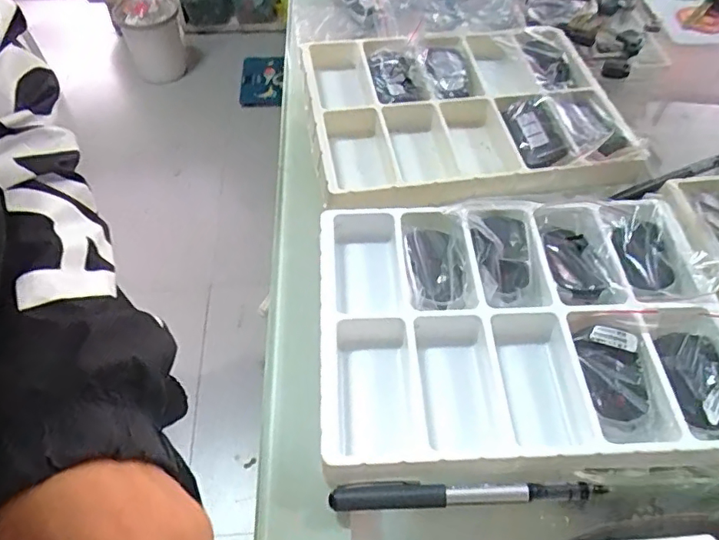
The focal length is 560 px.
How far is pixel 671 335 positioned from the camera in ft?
1.093

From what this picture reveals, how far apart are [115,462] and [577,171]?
354 millimetres

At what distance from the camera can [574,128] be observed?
16.73 inches

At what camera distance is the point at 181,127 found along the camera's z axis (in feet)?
6.479

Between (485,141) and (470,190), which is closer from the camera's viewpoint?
(470,190)

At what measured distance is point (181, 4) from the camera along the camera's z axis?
2.012 meters

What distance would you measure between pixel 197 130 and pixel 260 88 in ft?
0.870

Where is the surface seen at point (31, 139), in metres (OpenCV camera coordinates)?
(-0.164, -0.065, 0.278)

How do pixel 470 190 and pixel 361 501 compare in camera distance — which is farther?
pixel 470 190

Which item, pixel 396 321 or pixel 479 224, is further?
pixel 479 224

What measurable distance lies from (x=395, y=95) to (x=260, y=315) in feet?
3.573

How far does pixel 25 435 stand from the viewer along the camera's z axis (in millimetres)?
195

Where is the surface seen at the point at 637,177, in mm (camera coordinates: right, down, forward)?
(209, -69, 416)

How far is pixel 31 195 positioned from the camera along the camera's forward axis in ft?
0.838

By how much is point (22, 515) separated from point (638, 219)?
37.9 centimetres

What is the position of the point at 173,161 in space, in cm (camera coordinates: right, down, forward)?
(-65.9, -38.3, 197.2)

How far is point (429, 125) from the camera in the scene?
1.467 ft

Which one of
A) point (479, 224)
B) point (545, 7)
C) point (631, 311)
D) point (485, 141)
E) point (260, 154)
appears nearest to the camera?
point (631, 311)

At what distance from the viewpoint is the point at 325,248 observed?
14.32 inches

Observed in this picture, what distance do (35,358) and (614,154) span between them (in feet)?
1.258

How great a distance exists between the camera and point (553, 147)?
1.378ft

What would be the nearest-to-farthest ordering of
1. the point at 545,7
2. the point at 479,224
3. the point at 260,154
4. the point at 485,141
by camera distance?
the point at 479,224, the point at 485,141, the point at 545,7, the point at 260,154
